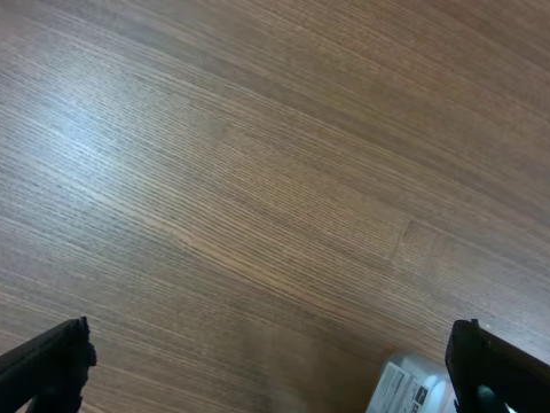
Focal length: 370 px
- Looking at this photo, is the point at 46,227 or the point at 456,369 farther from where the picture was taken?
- The point at 46,227
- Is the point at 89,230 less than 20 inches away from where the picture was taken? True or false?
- True
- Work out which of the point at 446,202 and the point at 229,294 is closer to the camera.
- The point at 229,294
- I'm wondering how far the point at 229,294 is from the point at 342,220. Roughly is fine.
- About 4 inches
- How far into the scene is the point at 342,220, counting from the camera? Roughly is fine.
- About 12 inches
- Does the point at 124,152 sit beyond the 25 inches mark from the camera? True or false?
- False
